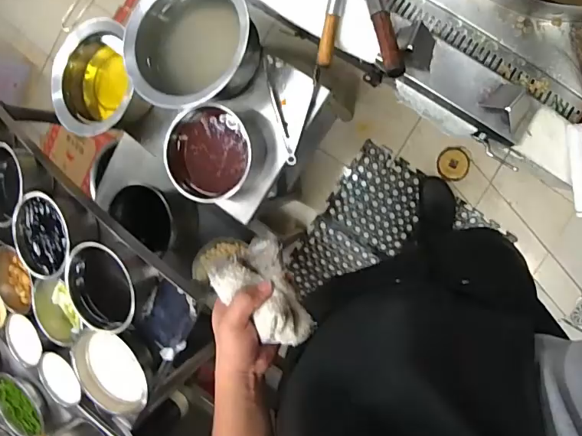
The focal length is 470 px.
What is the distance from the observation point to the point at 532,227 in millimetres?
1329

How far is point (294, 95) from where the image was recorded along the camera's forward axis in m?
0.998

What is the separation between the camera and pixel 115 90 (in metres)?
1.033

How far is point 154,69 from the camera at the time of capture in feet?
3.180

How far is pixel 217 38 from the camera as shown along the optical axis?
0.963 m

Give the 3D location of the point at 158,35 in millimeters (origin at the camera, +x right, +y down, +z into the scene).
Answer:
(-299, -381, 939)

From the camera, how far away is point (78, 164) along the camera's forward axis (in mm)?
1755

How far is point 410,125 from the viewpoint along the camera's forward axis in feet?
4.605

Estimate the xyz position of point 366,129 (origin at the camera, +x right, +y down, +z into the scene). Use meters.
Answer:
(0.236, -0.280, 1.463)

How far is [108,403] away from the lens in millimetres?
784

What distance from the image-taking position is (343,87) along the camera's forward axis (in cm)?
144.3

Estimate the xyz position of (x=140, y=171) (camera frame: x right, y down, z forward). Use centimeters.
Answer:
(-45.6, -13.1, 136.0)
